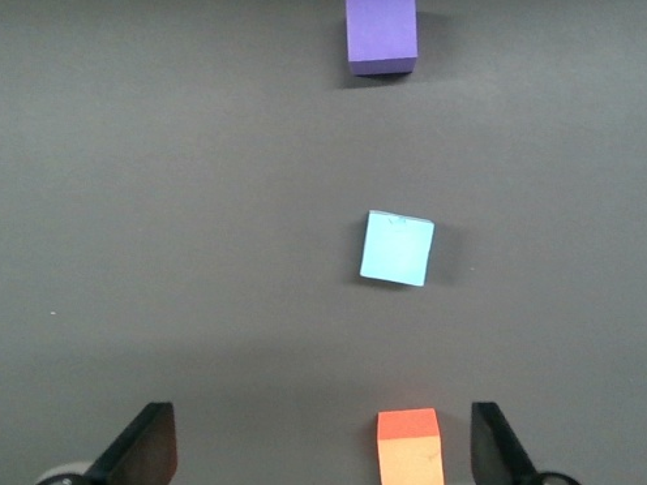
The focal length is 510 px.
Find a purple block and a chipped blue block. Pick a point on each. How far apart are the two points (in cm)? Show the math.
Purple block: at (382, 37), depth ~ 44.6 cm
Chipped blue block: at (397, 247), depth ~ 48.3 cm
Offset across the image ~ 18.7 cm
Depth offset = 48.3 - 44.6 = 3.7 cm
Total distance = sqrt(offset across the image**2 + depth offset**2) = sqrt(18.7**2 + 3.7**2) = 19.1 cm
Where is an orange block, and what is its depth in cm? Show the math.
Location: (408, 432)
Edge pixels: (378, 457), (439, 451)
Span in the image = sqrt((439 - 378)**2 + (457 - 451)**2) = 61 px
Physical span ~ 6.0 cm
Distance = focal length * physical span / span in the image = 510 * 6.0 / 61 = 50.2 cm
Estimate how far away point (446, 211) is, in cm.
51.8
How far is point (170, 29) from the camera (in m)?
0.517
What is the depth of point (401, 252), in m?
0.483
